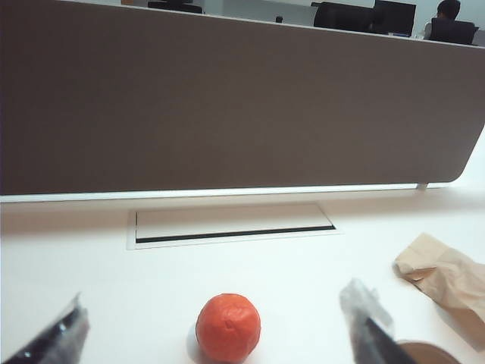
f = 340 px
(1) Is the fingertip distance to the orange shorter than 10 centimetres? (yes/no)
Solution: No.
